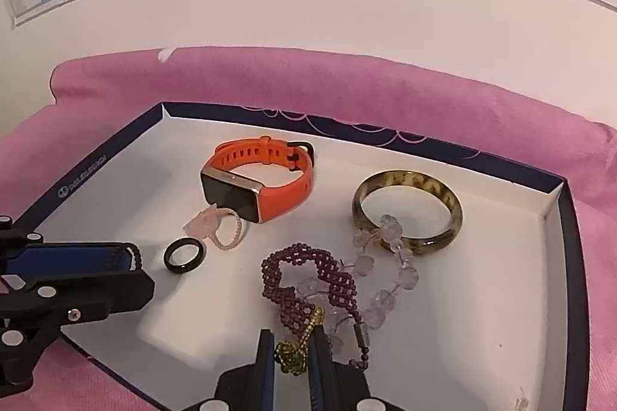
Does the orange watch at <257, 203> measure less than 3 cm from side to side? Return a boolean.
false
